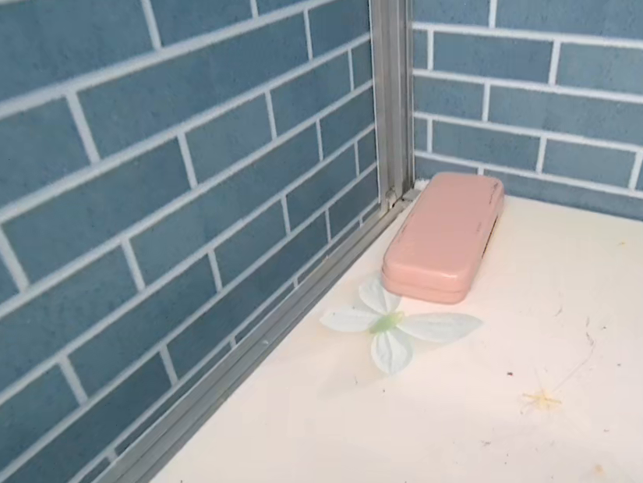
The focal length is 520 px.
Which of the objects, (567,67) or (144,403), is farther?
(567,67)

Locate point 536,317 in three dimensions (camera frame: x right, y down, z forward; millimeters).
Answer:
(156, 52, 357)

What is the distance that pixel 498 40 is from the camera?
1.645ft

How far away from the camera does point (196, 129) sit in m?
0.379

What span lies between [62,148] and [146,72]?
6.7 cm

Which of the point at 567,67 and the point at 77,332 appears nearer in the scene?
the point at 77,332

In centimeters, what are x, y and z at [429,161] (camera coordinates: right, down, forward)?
(12.6, -8.2, 60.2)

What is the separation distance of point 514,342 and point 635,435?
9.4 cm

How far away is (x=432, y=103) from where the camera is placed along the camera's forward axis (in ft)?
1.867

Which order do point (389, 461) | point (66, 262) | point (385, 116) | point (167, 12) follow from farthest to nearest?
point (385, 116), point (167, 12), point (66, 262), point (389, 461)

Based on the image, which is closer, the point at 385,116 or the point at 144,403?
the point at 144,403

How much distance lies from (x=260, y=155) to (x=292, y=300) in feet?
0.377

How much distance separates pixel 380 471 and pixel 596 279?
233 millimetres

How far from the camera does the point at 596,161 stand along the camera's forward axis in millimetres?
487

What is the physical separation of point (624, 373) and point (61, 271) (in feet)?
1.113

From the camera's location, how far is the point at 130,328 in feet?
1.186

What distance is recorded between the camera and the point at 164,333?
387 mm

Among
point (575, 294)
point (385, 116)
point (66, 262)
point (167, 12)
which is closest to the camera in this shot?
point (66, 262)

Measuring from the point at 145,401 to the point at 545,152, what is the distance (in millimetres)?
418

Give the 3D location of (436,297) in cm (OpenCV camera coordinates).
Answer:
(8.8, 4.1, 38.5)

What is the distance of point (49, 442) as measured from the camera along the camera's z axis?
32.4cm

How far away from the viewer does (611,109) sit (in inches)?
18.21

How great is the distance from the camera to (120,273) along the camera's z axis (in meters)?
0.347
